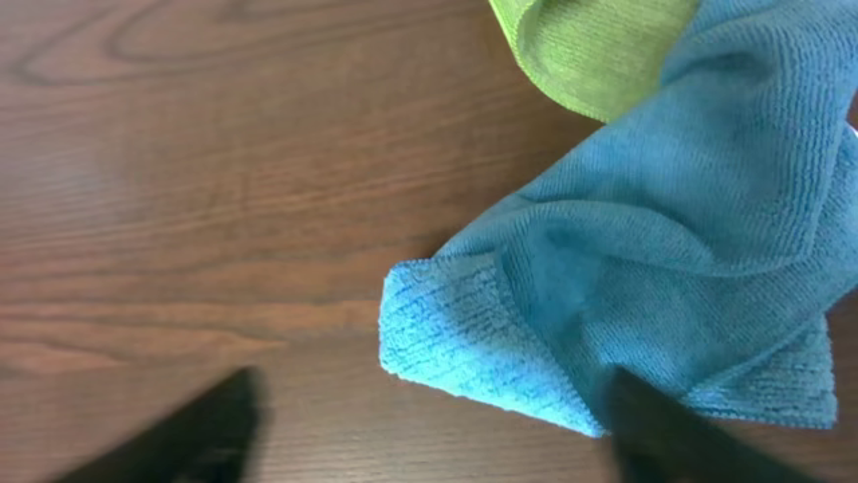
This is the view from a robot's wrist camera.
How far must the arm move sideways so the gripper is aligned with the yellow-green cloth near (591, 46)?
8 centimetres to the right.
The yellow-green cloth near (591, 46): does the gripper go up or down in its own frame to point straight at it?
Shift up.
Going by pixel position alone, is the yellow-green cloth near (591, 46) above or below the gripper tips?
The yellow-green cloth near (591, 46) appears above the gripper tips in the image.
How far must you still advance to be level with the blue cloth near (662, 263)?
9 centimetres ahead.
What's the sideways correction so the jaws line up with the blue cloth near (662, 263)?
Estimate: 10 centimetres to the right.
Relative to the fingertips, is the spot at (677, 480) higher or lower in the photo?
In the photo, the spot at (677, 480) appears lower than the fingertips.
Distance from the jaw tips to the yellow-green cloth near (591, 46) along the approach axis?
Around 16 centimetres forward.
